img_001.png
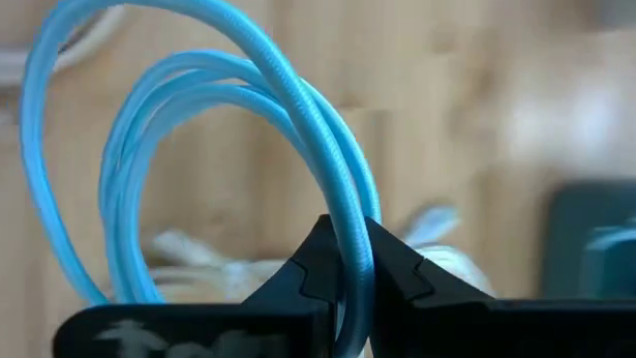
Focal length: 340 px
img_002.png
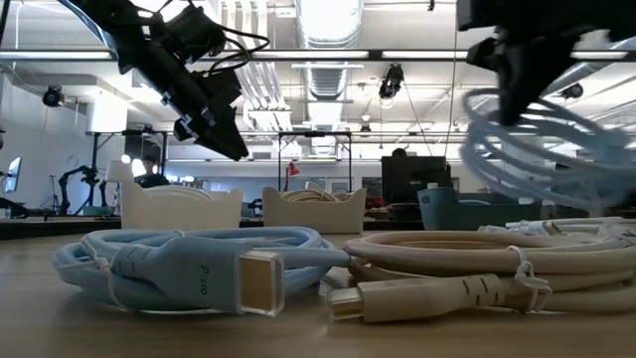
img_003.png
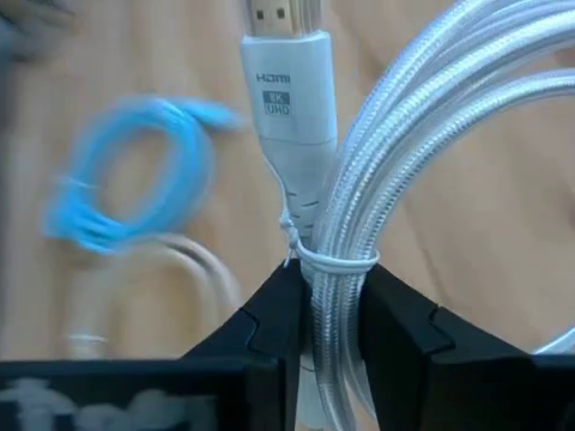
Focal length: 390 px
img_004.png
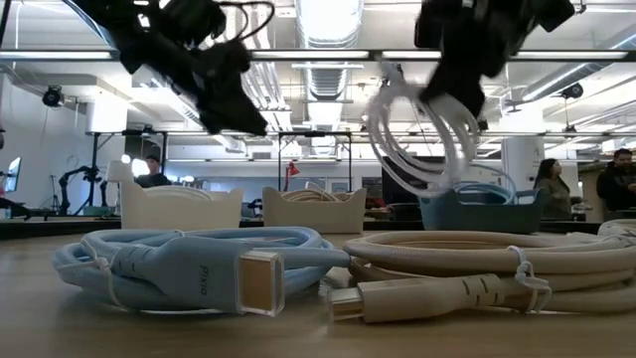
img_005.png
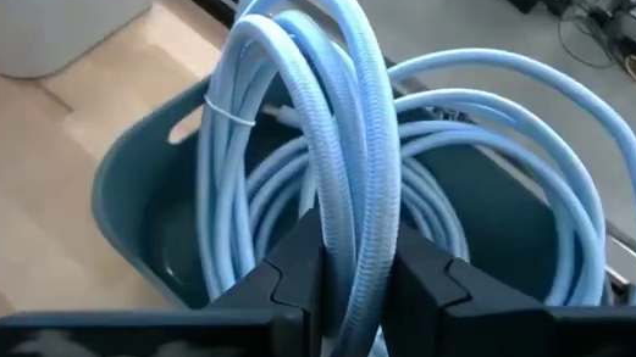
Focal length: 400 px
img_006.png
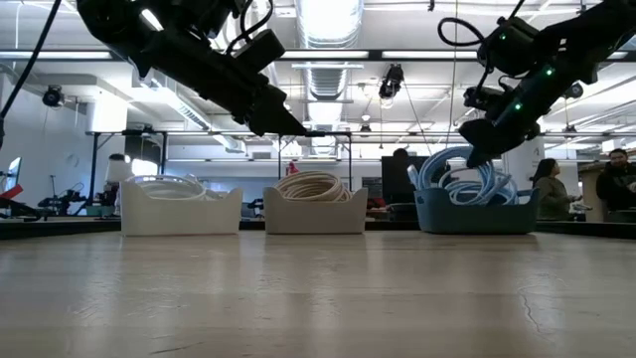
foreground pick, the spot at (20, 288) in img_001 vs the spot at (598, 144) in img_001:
the spot at (20, 288) in img_001
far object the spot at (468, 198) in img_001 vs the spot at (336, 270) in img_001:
the spot at (468, 198) in img_001
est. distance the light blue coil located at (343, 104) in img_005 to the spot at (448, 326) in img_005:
4.9 cm
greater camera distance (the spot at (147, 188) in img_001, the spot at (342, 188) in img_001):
the spot at (147, 188) in img_001
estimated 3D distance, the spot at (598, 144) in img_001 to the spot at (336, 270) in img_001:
35.2 cm
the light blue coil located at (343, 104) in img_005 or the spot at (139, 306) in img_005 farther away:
the spot at (139, 306) in img_005
